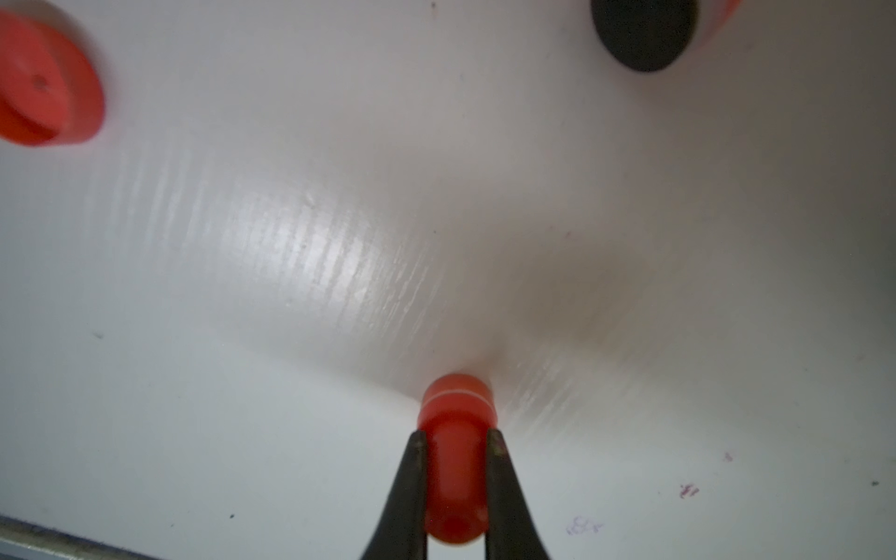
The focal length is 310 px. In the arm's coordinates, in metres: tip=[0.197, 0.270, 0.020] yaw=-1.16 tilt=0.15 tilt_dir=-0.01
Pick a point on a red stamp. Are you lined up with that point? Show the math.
Red stamp: at (455, 412)
Where the gripper would land: (454, 408)
Offset right in the picture ≈ -0.001 m
Offset up in the picture ≈ 0.012 m
Picture right, in the arm's axes = (cos(yaw), sin(yaw)) = (cos(-1.16), sin(-1.16)) = (0.399, -0.917)
Picture up, in the arm's axes = (-sin(yaw), cos(yaw)) = (0.917, 0.399)
Move = offset right × picture right + offset up × picture up = -0.001 × (0.399, -0.917) + 0.012 × (0.917, 0.399) = (0.011, 0.006) m
New position = tip + move = (0.197, 0.270) + (0.011, 0.006) = (0.208, 0.276) m
Length of the move = √(0.011² + 0.006²) = 0.013 m
Lined up (within 0.02 m)? 0.013 < 0.02, so yes
